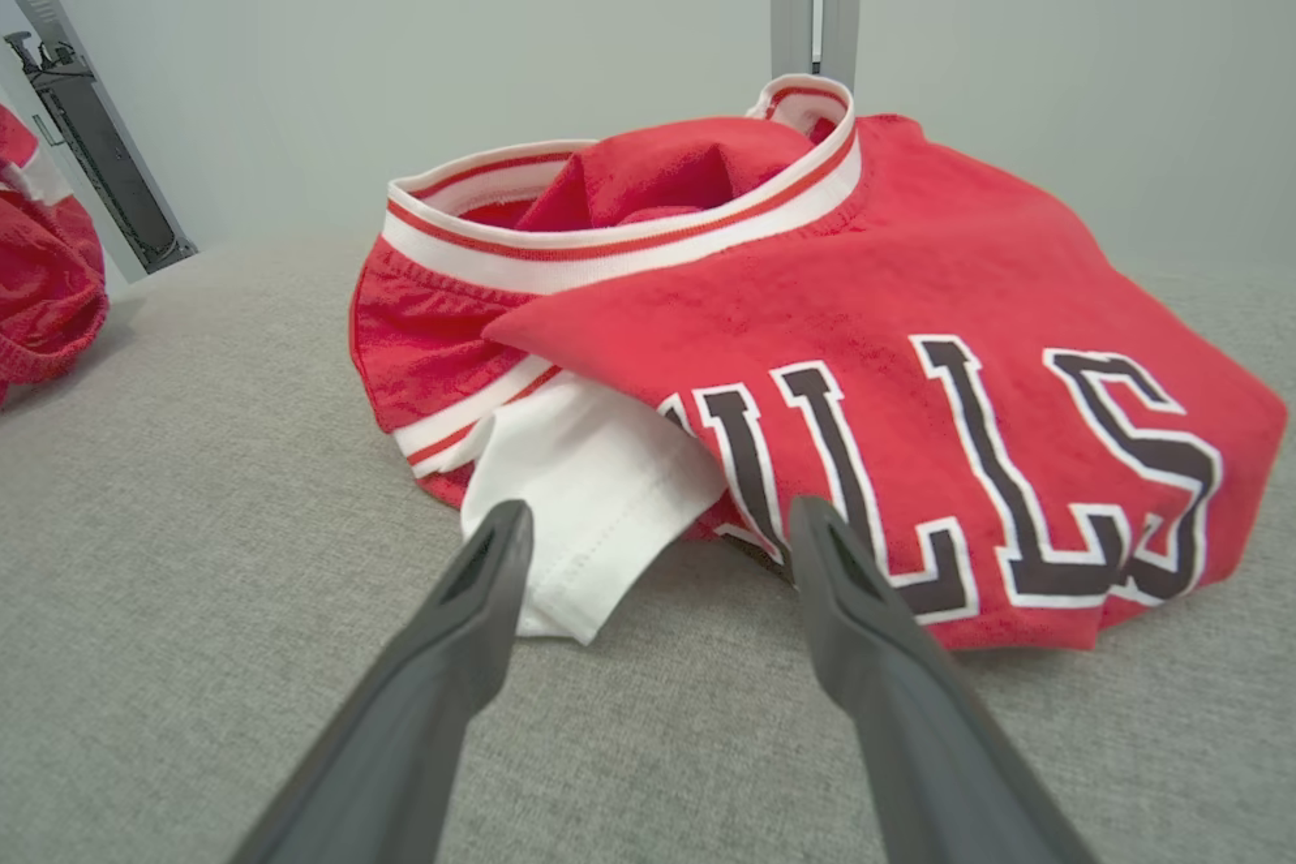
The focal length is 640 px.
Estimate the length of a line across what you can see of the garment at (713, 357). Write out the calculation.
Real span ≈ 24.2 cm
Opposite edges: (353, 350), (1242, 369)
Span in the image = √((1242 - 353)² + (369 - 350)²) = 889 px
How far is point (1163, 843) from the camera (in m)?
0.117
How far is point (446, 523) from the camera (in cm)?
20.7
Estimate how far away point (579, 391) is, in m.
0.169
